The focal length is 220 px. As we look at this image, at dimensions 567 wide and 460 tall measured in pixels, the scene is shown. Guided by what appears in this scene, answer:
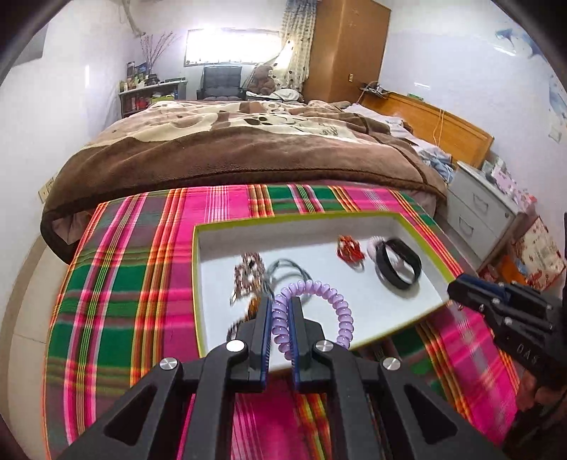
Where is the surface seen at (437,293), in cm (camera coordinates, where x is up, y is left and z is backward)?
(-6.0, -20.2, -22.5)

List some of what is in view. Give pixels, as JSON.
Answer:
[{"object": "lilac spiral bracelet", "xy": [319, 308]}, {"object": "pale coil tie", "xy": [372, 245]}]

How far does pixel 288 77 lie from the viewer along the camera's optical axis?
2093mm

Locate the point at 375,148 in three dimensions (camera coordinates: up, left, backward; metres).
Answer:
(0.450, -0.427, -0.845)

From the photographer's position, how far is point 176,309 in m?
0.176

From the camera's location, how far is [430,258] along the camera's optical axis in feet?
0.792

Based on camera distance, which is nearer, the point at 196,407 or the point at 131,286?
the point at 196,407

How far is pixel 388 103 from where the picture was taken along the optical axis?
4.974 feet

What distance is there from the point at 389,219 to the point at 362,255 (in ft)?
0.305

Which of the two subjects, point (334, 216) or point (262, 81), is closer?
point (334, 216)

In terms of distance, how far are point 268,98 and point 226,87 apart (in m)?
0.546

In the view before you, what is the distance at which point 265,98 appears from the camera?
2.000 meters

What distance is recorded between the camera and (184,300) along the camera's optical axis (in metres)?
0.184

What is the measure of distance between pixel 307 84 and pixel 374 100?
92.8 centimetres

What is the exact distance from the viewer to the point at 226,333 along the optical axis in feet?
0.548

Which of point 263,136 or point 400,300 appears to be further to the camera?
point 263,136

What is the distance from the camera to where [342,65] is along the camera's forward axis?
59.73 inches

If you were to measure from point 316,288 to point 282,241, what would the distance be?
126 millimetres
